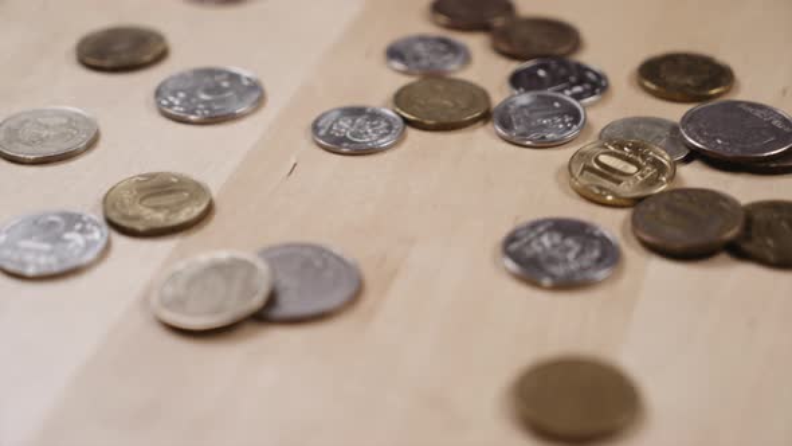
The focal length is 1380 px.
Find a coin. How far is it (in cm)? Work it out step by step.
Pixel: (576, 398)
Edge pixels: (516, 392), (640, 403)
Size in pixels = √((640 − 516)² + (403 − 392)²) = 124 px
Physical size ≈ 2.1 cm
Distance = focal length × physical size / size in pixels = 1380 × 2.1 / 124 = 23.4 cm
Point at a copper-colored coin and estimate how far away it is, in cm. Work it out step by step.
Pixel: (685, 77)
Edge pixels: (638, 74), (733, 79)
Size in pixels = √((733 − 638)² + (79 − 74)²) = 95 px
Physical size ≈ 2.3 cm
Distance = focal length × physical size / size in pixels = 1380 × 2.3 / 95 = 33.4 cm
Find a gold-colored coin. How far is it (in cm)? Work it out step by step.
Pixel: (156, 203)
Edge pixels: (105, 208), (211, 199)
Size in pixels = √((211 − 105)² + (208 − 199)²) = 106 px
Physical size ≈ 2.2 cm
Distance = focal length × physical size / size in pixels = 1380 × 2.2 / 106 = 28.6 cm
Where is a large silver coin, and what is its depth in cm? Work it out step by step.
Pixel: (212, 290)
Edge pixels: (152, 308), (271, 274)
Size in pixels = √((271 − 152)² + (308 − 274)²) = 124 px
Physical size ≈ 2.3 cm
Distance = focal length × physical size / size in pixels = 1380 × 2.3 / 124 = 25.6 cm
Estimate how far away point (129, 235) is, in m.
0.276
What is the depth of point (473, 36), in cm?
35.2
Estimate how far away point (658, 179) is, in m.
0.287
